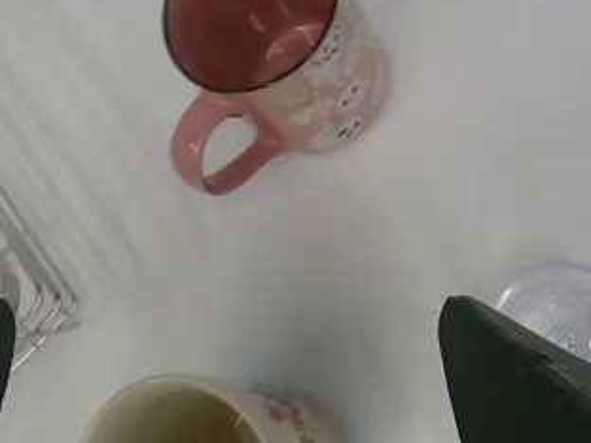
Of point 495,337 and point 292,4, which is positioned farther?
point 292,4

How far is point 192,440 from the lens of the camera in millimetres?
374

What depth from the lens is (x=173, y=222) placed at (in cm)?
45.8

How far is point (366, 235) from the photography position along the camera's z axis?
0.421 metres

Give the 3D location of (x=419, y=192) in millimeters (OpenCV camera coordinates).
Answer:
(68, -16, 416)

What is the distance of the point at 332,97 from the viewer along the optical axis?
36.6 centimetres

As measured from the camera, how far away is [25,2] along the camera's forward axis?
52.5 cm

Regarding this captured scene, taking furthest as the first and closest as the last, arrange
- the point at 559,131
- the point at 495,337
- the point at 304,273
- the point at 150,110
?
the point at 150,110, the point at 304,273, the point at 559,131, the point at 495,337

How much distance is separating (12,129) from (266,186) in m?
0.197

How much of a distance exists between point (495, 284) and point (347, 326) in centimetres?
8.2

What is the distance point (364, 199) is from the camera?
42.5cm

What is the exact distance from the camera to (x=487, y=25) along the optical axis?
0.421 m

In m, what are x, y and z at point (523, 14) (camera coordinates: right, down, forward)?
(0.125, -0.115, 0.416)

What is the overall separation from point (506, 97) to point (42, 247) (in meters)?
0.303

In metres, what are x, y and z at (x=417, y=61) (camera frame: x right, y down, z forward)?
(0.069, -0.092, 0.429)

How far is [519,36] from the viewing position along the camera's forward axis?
415 millimetres

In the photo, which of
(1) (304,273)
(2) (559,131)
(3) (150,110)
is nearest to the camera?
(2) (559,131)

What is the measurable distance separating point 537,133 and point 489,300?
0.302 ft

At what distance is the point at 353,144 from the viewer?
0.433m

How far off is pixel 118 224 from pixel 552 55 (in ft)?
0.901

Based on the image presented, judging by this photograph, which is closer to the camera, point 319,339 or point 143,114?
point 319,339

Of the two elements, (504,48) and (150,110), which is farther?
(150,110)

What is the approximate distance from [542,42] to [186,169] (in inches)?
8.23
